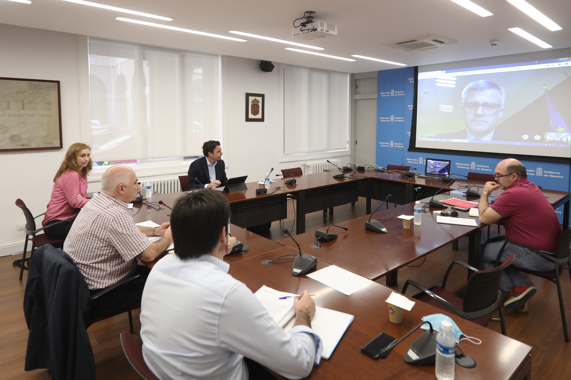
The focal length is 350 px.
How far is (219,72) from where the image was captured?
6.02m

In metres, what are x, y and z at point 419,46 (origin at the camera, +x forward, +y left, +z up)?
(4.85, -1.86, 2.00)

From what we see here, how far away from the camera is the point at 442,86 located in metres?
6.81

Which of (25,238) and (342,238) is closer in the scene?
(342,238)

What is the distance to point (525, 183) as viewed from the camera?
2.92 m

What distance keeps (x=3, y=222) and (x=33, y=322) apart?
311cm

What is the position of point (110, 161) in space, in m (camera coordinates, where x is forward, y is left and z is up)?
(5.09, 2.55, 0.42)

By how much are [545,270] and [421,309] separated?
1.81 metres

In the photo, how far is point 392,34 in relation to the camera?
4.42 meters

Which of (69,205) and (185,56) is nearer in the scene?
(69,205)

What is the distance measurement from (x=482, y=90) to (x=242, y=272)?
6.23 metres

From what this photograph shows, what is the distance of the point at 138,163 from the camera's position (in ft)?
18.0

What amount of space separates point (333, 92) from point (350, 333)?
7.25 meters

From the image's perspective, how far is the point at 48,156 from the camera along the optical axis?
14.8ft

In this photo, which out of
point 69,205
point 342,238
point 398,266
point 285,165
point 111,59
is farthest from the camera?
point 285,165

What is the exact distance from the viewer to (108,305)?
2057 millimetres

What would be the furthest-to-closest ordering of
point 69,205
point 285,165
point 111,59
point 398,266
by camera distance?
point 285,165
point 111,59
point 69,205
point 398,266

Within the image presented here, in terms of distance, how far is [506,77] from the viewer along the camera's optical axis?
19.6 feet

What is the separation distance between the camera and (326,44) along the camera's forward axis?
4945 millimetres

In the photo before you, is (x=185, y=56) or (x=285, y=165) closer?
(x=185, y=56)

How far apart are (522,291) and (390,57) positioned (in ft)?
14.6

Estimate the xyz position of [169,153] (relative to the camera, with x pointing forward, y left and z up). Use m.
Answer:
(5.66, 1.88, 0.60)

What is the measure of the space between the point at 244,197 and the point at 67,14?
2.57 meters
